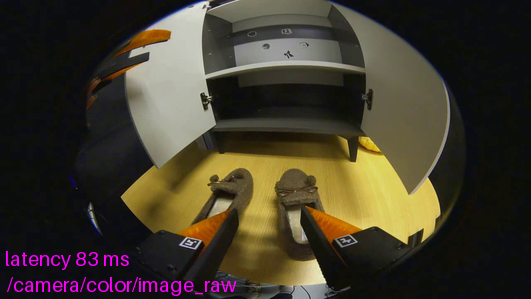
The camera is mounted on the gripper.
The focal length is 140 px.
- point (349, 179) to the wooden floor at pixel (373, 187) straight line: 7.8 centimetres.
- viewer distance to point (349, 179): 30.3 centimetres.
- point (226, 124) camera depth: 40.4 centimetres.
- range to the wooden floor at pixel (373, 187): 25.7 centimetres.
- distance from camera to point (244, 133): 62.8 centimetres.
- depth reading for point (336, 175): 32.8 centimetres.
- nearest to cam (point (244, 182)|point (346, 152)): Point (244, 182).
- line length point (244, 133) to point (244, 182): 39.7 centimetres.
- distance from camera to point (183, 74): 23.3 centimetres.
